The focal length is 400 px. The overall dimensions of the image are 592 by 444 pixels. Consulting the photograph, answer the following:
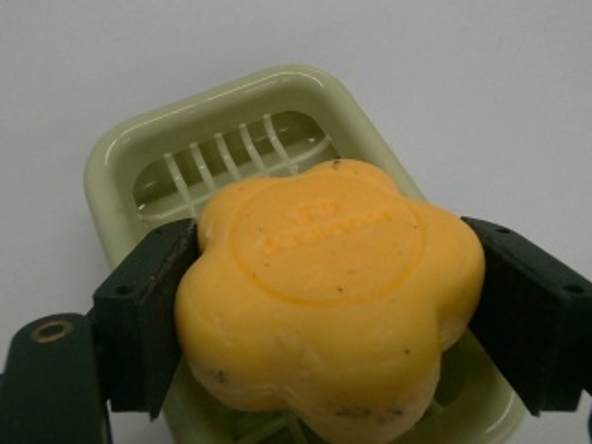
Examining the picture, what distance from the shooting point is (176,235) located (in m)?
0.08

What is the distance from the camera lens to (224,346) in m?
0.07

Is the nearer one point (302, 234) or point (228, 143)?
point (302, 234)

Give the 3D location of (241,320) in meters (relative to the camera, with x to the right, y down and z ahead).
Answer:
(-0.009, 0.016, 0.066)

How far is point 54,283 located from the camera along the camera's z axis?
0.13 m

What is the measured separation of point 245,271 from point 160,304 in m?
0.02

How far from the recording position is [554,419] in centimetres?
10.9

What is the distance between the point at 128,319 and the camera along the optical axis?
64 millimetres

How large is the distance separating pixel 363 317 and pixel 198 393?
0.04 meters

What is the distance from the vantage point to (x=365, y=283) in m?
0.07

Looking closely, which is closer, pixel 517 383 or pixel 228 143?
pixel 517 383

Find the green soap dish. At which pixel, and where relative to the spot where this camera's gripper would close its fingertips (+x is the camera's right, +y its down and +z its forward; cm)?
(171,158), offset (-4.7, -2.8, 1.4)

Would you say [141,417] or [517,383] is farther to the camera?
[141,417]

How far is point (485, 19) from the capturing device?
0.19 meters

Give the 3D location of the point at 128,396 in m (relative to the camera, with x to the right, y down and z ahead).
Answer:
(-0.029, 0.030, 0.067)

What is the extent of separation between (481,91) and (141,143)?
0.14 metres

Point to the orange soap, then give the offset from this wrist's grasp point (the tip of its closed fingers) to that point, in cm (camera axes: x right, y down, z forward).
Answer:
(328,293), offset (-0.1, 0.4, -4.8)

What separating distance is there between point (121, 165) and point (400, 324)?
9.3 centimetres

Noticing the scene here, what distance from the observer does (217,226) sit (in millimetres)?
80
